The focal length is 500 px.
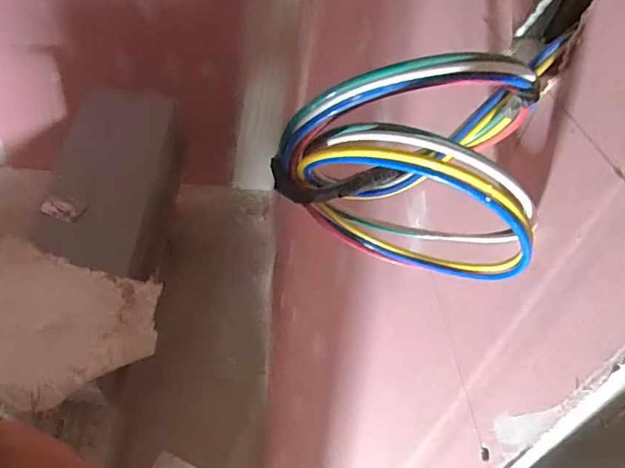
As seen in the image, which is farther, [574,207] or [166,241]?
[166,241]

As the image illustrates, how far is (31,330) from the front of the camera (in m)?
1.129

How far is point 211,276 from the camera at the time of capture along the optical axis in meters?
2.212

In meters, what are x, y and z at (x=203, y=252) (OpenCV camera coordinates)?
(-0.519, 0.087, 2.247)

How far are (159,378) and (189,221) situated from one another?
76.0 cm

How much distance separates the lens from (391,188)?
0.926ft

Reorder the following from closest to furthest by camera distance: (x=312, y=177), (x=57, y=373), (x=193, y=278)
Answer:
(x=312, y=177) → (x=57, y=373) → (x=193, y=278)

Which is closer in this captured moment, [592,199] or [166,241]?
[592,199]

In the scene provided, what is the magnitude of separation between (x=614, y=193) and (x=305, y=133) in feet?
0.392

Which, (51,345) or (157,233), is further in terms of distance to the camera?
(157,233)

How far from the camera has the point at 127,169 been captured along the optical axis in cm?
215.6

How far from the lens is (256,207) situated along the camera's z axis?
2.245 meters

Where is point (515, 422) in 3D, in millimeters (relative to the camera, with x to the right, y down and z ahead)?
(93, 89, 251)

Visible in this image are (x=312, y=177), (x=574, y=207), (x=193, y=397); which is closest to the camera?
(x=574, y=207)

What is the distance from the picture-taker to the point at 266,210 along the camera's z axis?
88.22 inches

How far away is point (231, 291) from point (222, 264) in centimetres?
15.5

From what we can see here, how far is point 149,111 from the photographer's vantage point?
1915 mm

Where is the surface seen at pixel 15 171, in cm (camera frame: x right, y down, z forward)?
(-138.0, -29.1, 212.6)

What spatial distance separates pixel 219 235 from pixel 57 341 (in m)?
1.168

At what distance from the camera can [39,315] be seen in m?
1.153

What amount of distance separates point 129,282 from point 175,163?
3.174 feet

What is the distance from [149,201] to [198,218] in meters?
0.241

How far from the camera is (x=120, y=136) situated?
203.6 centimetres
